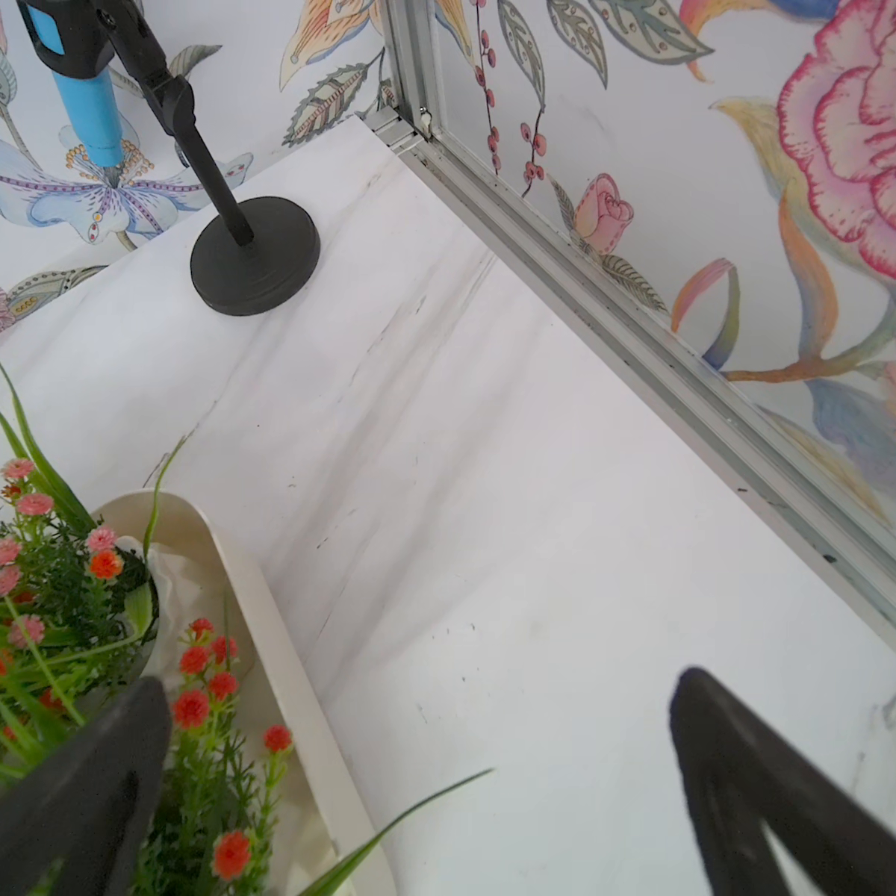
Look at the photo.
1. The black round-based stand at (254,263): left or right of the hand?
Left.
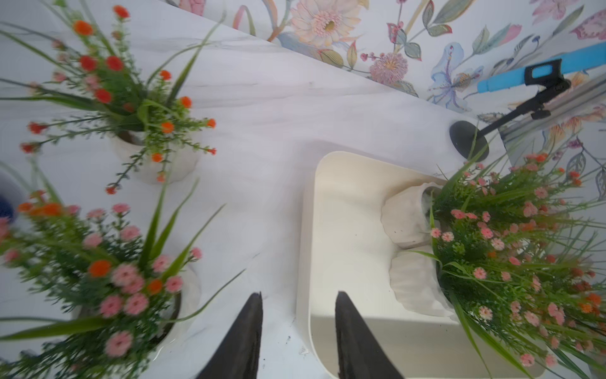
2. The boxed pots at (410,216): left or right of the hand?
Right.
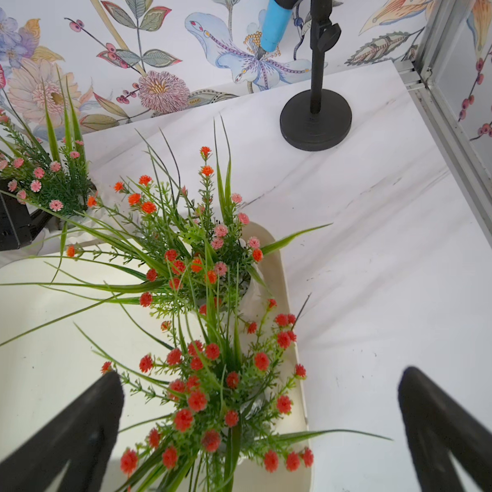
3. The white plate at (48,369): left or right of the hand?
Left.
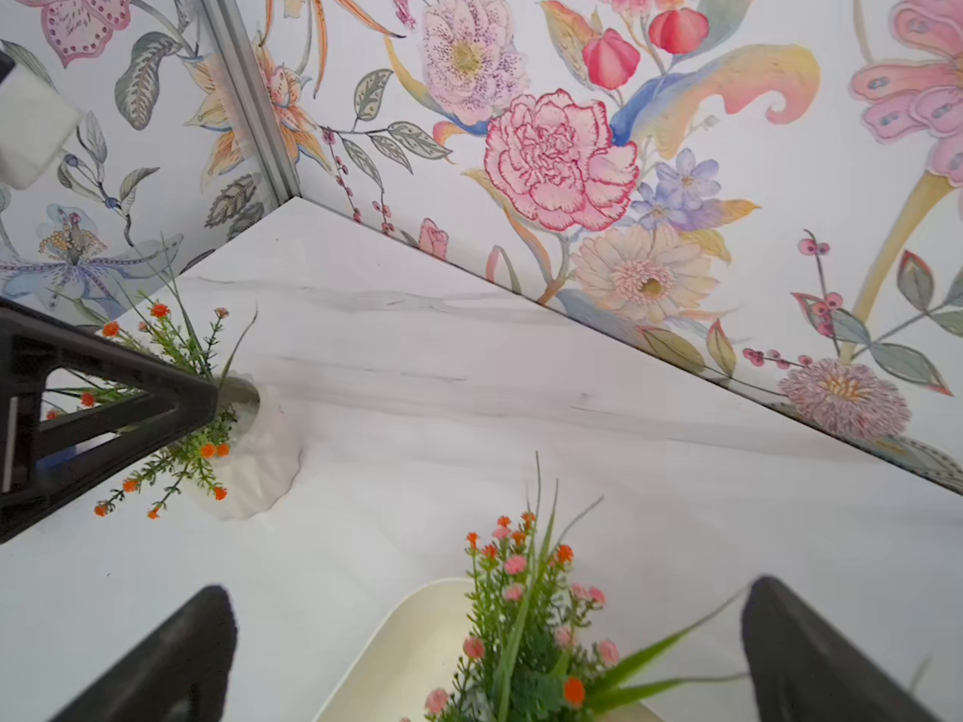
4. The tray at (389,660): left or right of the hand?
Left.
